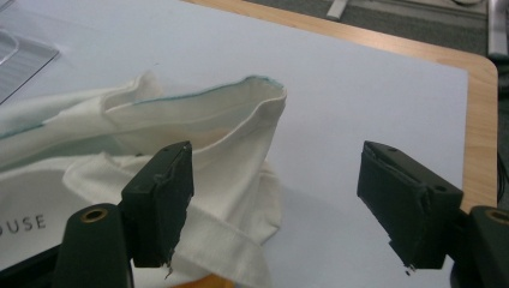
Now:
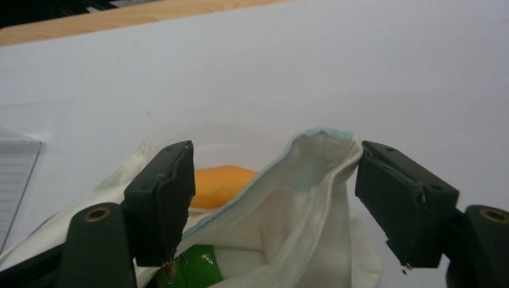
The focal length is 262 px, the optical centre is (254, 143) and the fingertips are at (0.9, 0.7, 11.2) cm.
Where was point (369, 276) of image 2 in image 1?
[268, 227]
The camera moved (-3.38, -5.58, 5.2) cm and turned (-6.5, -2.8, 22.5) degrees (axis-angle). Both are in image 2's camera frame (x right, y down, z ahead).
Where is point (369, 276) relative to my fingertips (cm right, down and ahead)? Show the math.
Match in image 1: (268, 227)
Lens distortion: small
Corrected for the turn = (268, 227) rotated by (6.5, 2.8, -22.5) degrees = (305, 183)
Shift in y = 183 − 276 = -93 px
Pixels from centre = 183 − 143 = 40 px
Depth = (focal length × move down − pixels from centre × move ahead) ÷ shift = (262 × (-5.58) − 40 × 5.2) ÷ (-93) = (-1461.96 − 208) ÷ (-93) = -1669.96 ÷ (-93) = 18.0 cm
Right of the camera ≈ 8.0 cm
Down from the camera ≈ 9.3 cm
From the fingertips = (right, down, depth) − fingertips = (8.0, 9.3, 18.0) − (0.9, 0.7, 11.2) = (7.1, 8.6, 6.8) cm
Between the fingers? no
